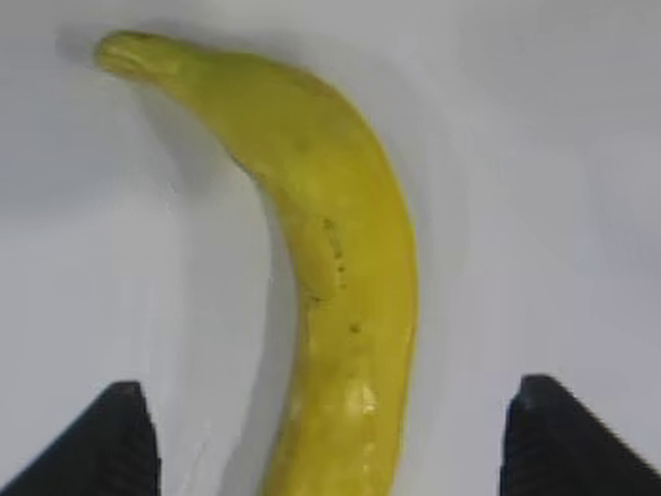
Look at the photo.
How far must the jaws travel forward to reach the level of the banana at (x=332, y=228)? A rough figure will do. 12 cm
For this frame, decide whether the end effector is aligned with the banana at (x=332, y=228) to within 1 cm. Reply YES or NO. NO
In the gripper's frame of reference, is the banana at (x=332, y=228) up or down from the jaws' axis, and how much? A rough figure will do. down by 3 cm
